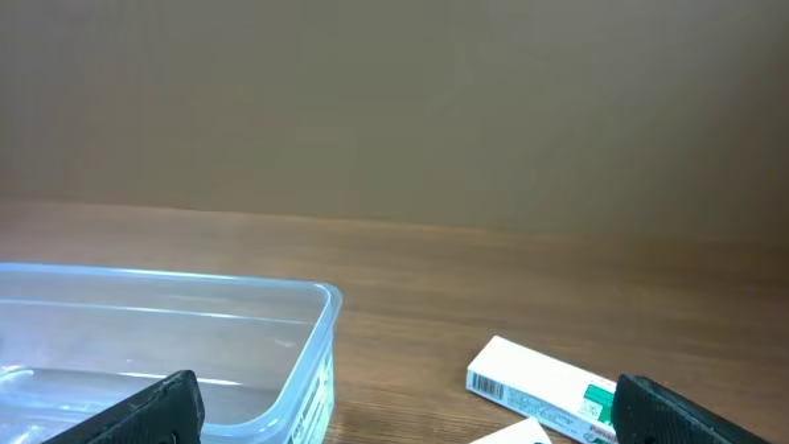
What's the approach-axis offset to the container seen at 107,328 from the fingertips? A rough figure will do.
About 0.20 m
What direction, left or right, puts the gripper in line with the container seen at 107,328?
Left
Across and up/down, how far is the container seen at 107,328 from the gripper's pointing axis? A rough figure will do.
0.24 m to the left and 0.13 m down
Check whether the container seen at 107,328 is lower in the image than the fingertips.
No
